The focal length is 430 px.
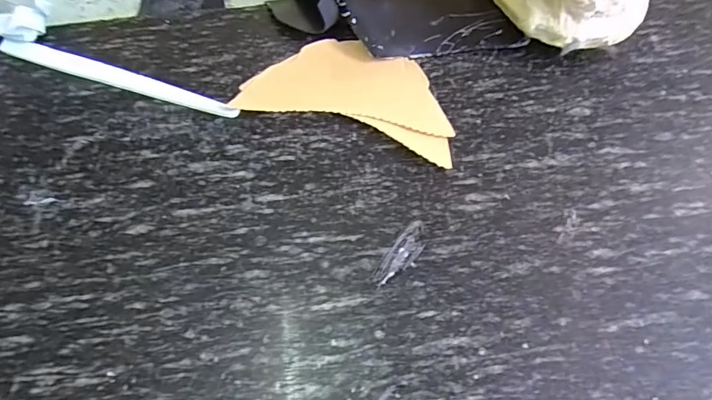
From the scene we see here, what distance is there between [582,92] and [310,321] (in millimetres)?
206

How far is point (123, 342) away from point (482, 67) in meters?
0.253

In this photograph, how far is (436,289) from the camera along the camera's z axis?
0.710 feet

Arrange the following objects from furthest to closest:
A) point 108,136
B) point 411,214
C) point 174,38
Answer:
point 174,38, point 108,136, point 411,214

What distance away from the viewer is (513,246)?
0.732 feet

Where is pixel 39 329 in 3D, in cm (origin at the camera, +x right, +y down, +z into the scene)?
(-15.7, 6.4, 21.8)

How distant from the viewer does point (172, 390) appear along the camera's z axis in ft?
0.672

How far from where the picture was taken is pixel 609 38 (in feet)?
0.827

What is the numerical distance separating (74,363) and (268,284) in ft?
0.323

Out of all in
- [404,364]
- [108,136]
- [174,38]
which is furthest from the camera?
[174,38]

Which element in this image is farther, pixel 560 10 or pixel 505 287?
pixel 560 10

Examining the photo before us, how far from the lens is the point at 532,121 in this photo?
253 millimetres

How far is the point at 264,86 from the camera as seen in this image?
0.269 m

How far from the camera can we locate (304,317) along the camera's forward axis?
8.44 inches

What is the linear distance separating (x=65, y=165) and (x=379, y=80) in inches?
7.55

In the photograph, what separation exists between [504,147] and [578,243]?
0.065m

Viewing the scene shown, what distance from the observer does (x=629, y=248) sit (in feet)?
0.721

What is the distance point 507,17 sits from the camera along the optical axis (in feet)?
0.904

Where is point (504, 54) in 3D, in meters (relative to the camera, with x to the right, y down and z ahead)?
(0.094, -0.092, 0.273)

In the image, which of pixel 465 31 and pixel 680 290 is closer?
pixel 680 290

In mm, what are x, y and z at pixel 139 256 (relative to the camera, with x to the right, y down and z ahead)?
(-115, 30, 232)

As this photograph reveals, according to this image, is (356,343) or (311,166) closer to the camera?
(356,343)

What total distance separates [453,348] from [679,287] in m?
0.115
